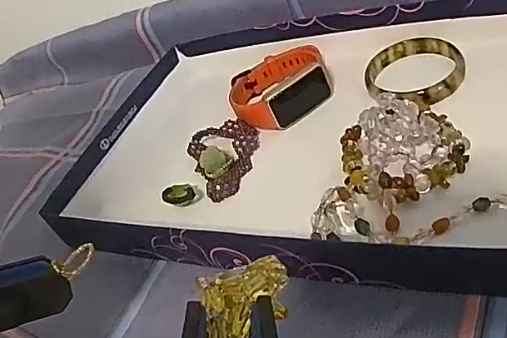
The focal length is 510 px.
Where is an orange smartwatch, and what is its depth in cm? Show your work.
Location: (293, 82)
Edge pixels: (237, 117), (323, 62)
Span in pixels = √((323 − 237)² + (117 − 62)²) = 102 px
Real span ≈ 6.2 cm
Distance = focal length × real span ÷ span in pixels = 510 × 6.2 ÷ 102 = 31.0 cm
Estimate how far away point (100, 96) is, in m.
0.466
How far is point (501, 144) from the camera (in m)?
0.220
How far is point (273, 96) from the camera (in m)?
0.292
